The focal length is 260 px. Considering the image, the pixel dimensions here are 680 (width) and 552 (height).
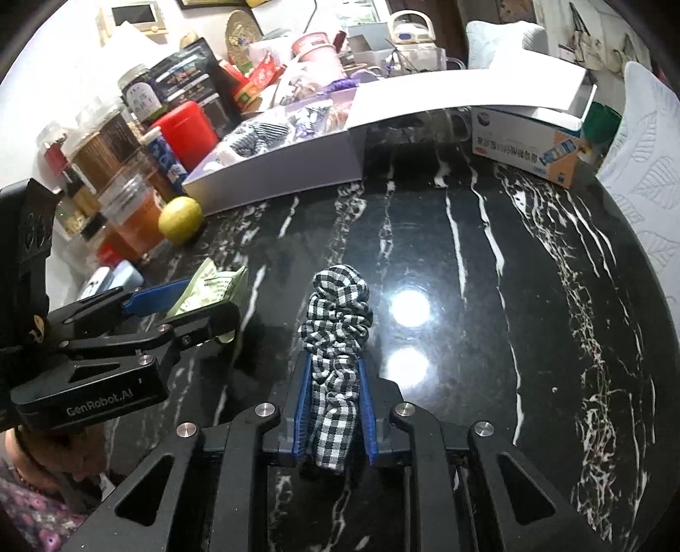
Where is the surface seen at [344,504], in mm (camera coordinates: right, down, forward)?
(5, 110, 101)

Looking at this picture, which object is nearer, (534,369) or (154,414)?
(534,369)

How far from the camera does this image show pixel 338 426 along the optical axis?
0.319ft

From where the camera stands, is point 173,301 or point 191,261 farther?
point 191,261

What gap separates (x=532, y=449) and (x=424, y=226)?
0.562ft

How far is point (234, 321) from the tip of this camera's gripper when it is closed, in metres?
0.064

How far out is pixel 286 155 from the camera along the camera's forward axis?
23.6 cm

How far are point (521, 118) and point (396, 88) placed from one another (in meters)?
0.160

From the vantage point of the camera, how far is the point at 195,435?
0.059 m

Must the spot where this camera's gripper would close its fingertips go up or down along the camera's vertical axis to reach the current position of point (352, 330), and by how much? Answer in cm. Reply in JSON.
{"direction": "up", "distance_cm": 1.8}

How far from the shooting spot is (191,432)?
0.060 m

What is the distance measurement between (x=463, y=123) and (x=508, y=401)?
35.8cm

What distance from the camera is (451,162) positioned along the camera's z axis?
23.3 cm

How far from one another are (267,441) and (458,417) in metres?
0.097

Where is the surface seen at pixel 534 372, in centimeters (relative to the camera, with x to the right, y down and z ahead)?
(11.0, 4.6, 10.8)

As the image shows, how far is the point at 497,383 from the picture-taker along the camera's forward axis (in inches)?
4.47

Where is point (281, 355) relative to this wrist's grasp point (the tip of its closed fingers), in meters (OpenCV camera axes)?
(-0.036, 0.006, 0.034)

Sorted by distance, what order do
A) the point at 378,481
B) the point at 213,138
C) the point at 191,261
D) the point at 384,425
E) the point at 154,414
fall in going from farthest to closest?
the point at 213,138
the point at 191,261
the point at 154,414
the point at 378,481
the point at 384,425

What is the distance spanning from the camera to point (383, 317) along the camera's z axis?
15.8 centimetres

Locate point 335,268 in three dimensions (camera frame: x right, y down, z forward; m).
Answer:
(0.001, -0.010, 0.122)

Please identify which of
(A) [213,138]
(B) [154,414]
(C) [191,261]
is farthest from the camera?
(A) [213,138]

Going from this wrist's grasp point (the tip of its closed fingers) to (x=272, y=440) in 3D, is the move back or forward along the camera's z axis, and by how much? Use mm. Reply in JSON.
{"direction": "back", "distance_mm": 63}

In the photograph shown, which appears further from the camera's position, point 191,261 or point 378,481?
point 191,261

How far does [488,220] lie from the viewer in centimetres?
17.7

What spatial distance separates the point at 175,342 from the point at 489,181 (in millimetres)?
274

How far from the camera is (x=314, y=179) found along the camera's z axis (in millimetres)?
259

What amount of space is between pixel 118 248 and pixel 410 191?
0.394m
